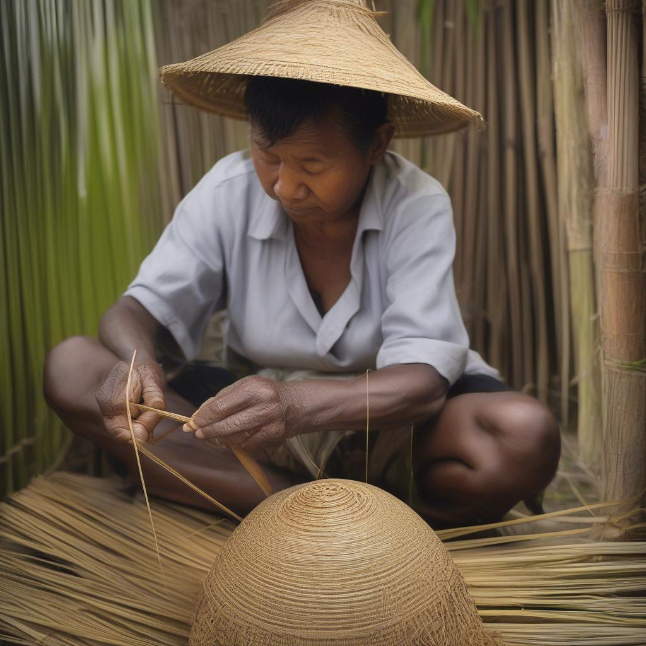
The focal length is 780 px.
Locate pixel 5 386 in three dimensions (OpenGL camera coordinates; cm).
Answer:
(-71, -14, -174)

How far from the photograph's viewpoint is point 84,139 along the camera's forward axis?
188cm

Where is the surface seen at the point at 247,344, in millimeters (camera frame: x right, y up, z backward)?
(-171, -49, -1760)

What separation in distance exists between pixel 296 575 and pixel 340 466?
0.70 m

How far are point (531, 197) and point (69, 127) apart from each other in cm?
129

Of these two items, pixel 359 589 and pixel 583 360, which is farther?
pixel 583 360

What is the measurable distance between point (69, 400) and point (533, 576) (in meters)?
0.98

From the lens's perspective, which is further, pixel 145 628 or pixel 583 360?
pixel 583 360

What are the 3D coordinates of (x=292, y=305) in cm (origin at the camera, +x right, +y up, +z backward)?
(-7, 4, -168)

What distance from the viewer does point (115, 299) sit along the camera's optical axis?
203cm

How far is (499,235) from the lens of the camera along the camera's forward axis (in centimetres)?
236

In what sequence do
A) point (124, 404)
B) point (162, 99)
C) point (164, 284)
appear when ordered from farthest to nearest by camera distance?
point (162, 99) → point (164, 284) → point (124, 404)

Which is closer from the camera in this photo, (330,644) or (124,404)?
(330,644)

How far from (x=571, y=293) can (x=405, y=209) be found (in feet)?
2.04

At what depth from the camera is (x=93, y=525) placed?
5.20 ft

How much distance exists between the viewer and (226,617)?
1.05 m

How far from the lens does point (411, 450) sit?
5.25ft

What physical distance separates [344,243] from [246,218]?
228 millimetres

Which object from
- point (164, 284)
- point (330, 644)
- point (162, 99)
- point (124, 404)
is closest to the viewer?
point (330, 644)

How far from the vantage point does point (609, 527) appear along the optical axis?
1.43 m

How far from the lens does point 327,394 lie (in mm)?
1329

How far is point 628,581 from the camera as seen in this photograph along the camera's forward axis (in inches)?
53.2

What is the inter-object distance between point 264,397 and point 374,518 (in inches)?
10.5
